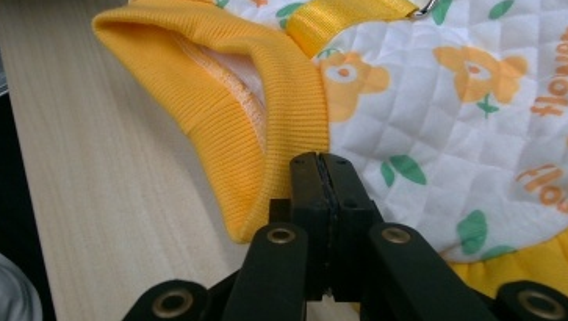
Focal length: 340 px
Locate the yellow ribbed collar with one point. column 262, row 121
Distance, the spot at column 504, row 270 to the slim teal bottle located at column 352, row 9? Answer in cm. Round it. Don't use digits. Not in this picture.
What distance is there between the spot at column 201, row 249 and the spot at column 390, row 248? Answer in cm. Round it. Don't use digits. Eight centimetres.
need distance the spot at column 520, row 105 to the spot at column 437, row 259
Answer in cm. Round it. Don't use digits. Seven centimetres.
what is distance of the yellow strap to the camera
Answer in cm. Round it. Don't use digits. Twelve centimetres.
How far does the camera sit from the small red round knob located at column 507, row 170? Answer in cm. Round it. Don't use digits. Not visible.
